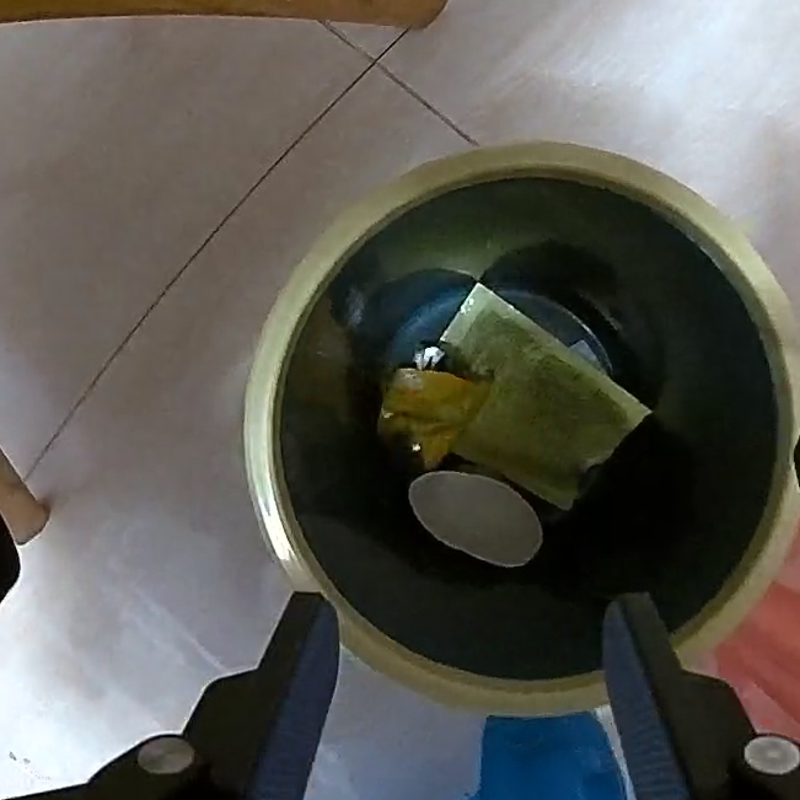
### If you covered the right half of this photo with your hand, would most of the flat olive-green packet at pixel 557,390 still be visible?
No

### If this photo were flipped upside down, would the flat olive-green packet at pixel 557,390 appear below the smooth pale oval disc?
Yes

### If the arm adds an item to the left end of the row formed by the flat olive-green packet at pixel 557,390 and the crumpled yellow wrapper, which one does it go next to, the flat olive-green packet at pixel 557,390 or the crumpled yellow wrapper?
The crumpled yellow wrapper

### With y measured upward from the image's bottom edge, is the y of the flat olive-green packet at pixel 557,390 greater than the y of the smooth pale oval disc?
Yes

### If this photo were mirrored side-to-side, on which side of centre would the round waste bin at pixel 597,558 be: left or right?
Left

